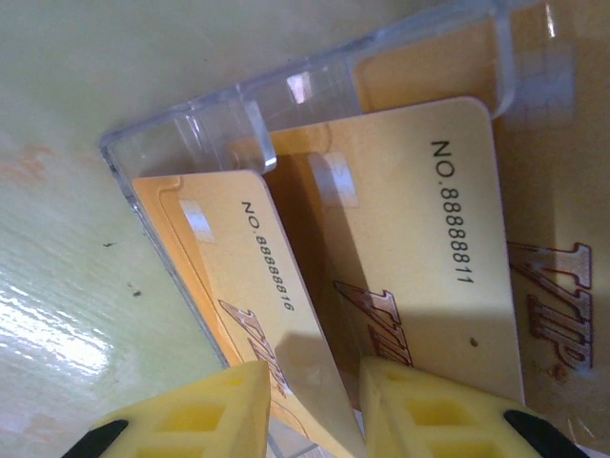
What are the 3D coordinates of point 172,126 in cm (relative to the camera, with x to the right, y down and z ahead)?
(-3.6, -2.8, 9.9)

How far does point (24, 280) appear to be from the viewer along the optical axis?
0.320 ft

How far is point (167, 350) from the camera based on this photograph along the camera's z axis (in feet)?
0.39

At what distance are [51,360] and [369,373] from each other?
0.09 metres

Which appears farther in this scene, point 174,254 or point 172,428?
point 174,254

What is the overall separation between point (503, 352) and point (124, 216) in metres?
0.10

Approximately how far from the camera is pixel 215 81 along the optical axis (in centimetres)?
9.9

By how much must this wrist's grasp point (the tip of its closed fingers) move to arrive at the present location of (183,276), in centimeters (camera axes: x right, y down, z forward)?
(-3.8, -2.3, 1.4)

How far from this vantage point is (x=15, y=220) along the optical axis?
0.305 ft

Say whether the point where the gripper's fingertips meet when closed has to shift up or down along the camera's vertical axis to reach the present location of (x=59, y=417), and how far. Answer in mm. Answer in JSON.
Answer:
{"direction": "down", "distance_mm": 21}

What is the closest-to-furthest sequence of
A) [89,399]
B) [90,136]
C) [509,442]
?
[509,442] < [90,136] < [89,399]

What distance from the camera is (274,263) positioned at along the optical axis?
75 millimetres

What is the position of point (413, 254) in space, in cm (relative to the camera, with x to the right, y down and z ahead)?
(1.9, 0.4, 6.6)

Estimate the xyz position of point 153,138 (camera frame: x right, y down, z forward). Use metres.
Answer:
(-0.041, -0.024, 0.098)

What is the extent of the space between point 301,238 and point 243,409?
3.7 centimetres

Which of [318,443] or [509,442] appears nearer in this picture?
[509,442]

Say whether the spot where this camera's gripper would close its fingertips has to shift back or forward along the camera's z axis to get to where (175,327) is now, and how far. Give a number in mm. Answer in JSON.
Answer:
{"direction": "forward", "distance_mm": 24}

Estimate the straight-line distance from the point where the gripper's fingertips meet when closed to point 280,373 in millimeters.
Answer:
11

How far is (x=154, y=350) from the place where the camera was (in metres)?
0.12

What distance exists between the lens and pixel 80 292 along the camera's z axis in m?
0.10

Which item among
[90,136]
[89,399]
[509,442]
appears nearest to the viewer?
[509,442]

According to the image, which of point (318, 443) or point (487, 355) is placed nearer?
point (487, 355)

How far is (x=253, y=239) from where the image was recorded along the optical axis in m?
0.08

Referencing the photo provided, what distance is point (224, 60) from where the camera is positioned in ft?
0.32

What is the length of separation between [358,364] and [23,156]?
0.10 m

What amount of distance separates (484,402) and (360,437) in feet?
0.12
